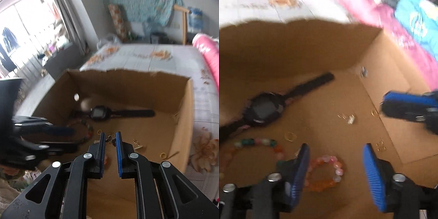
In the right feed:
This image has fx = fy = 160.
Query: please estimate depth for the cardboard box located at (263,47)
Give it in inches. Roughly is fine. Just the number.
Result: 7
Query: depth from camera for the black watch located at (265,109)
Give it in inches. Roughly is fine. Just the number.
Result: 8
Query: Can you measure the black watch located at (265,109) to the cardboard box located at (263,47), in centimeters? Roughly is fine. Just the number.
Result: 8
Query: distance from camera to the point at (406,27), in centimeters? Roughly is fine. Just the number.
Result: 53
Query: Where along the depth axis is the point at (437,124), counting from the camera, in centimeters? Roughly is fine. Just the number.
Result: 9
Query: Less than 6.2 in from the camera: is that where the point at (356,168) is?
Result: no
